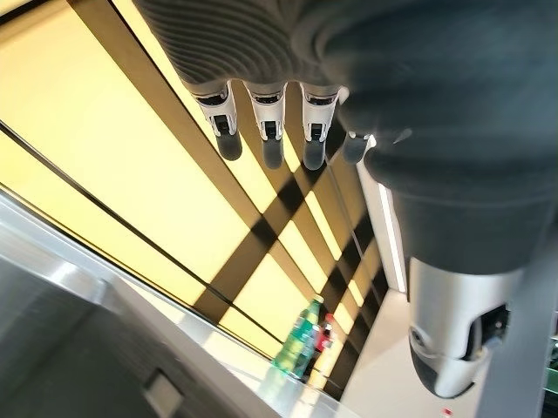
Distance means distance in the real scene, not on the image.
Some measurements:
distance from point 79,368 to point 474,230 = 18.9 in
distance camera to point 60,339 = 16.1 in
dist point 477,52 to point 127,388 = 16.1 in
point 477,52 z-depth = 1.8 in
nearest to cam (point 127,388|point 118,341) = point 127,388
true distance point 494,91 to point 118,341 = 17.9 in
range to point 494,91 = 1.9 in
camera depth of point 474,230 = 2.7 in
